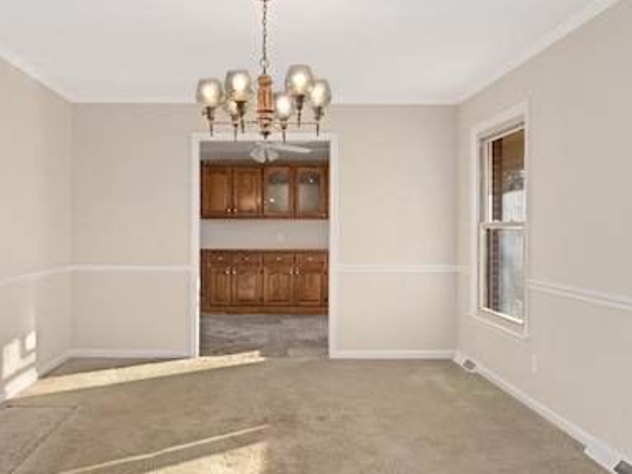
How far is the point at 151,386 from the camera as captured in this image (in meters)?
4.34

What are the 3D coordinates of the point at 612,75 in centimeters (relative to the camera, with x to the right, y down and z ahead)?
(159, -88, 318)

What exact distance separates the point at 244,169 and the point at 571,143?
18.2 feet

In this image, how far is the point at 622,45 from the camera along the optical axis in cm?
310

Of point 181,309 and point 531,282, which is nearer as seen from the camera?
point 531,282

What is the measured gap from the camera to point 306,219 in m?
8.85

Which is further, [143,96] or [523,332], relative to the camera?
[143,96]

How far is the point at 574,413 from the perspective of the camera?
356 cm

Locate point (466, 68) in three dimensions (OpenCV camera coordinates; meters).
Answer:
(1.18, -1.34, 4.56)

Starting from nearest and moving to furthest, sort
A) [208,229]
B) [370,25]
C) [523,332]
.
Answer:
1. [370,25]
2. [523,332]
3. [208,229]

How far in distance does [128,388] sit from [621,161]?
3664mm

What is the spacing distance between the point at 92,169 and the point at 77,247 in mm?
776

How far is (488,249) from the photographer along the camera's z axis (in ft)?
16.7

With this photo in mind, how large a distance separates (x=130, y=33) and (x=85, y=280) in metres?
2.66

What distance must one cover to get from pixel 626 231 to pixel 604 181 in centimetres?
33

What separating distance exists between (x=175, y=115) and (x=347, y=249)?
2.14 meters

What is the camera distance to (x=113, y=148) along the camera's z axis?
17.3 feet

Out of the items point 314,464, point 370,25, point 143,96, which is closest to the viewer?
point 314,464

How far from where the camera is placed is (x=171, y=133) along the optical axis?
17.5 ft

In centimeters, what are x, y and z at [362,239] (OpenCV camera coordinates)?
(44, 2, 552)

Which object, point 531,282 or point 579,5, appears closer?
point 579,5

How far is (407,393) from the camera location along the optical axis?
14.4 ft

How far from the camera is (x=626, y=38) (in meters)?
3.07
